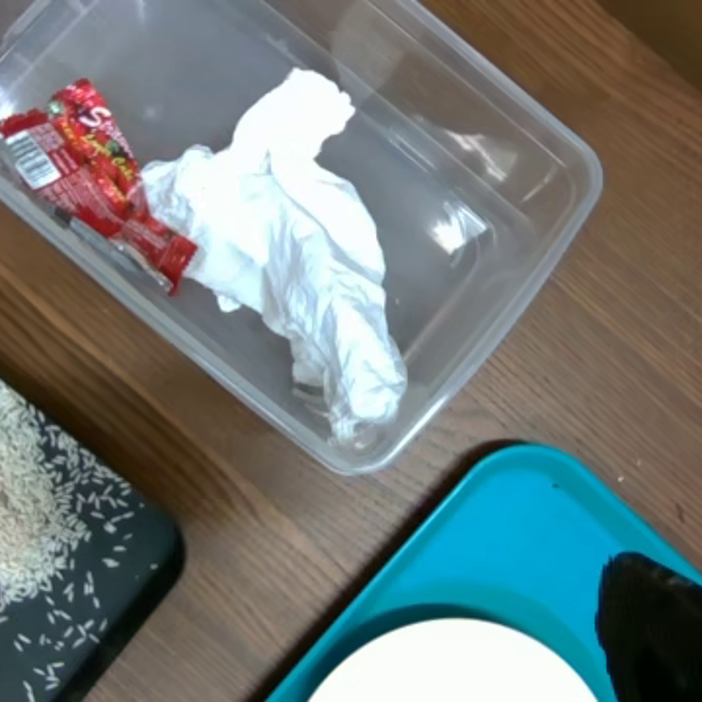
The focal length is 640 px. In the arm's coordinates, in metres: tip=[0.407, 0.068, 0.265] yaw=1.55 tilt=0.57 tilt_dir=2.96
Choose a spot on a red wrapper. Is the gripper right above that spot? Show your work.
Red wrapper: at (67, 145)
Going straight down, the gripper lands at: (250, 463)
Offset right in the picture ~ -0.105 m
Offset up in the picture ~ 0.175 m
Picture right, in the arm's axes = (cos(yaw), sin(yaw)) = (cos(1.55), sin(1.55)) = (0.021, 1.000)
Picture up, in the arm's axes = (-sin(yaw), cos(yaw)) = (-1.000, 0.021)
Move = offset right * picture right + offset up * picture up = -0.105 * (0.021, 1.000) + 0.175 * (-1.000, 0.021) = (-0.177, -0.101) m
Target = tip + move = (0.407, 0.068) + (-0.177, -0.101) = (0.230, -0.033) m
Length of the move = sqrt((-0.177)**2 + (-0.101)**2) = 0.204 m
Lined up (within 0.02 m)? 0.204 >= 0.02, so no
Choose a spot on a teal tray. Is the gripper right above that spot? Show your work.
Teal tray: at (513, 546)
Going straight down, the gripper lands at: (250, 463)
Offset right in the picture ~ 0.156 m
Offset up in the picture ~ -0.048 m
Picture right, in the arm's axes = (cos(yaw), sin(yaw)) = (cos(1.55), sin(1.55)) = (0.021, 1.000)
Picture up, in the arm's axes = (-sin(yaw), cos(yaw)) = (-1.000, 0.021)
Move = offset right * picture right + offset up * picture up = 0.156 * (0.021, 1.000) + (-0.048) * (-1.000, 0.021) = (0.051, 0.155) m
Target = tip + move = (0.407, 0.068) + (0.051, 0.155) = (0.458, 0.223) m
Length of the move = sqrt(0.051**2 + 0.155**2) = 0.163 m
Lined up (within 0.02 m)? 0.163 >= 0.02, so no
